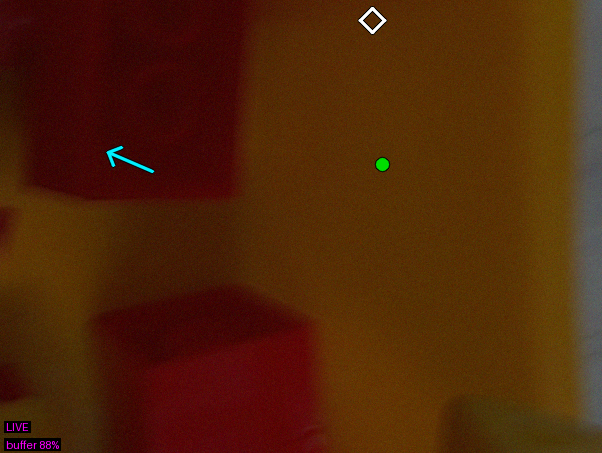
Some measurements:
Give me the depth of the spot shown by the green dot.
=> Approximately 0.122 m.
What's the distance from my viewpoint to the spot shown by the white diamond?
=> Approximately 0.117 m.
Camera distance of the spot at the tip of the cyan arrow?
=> Approximately 0.114 m.
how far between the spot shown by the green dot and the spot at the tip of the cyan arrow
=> Approximately 0.043 m.
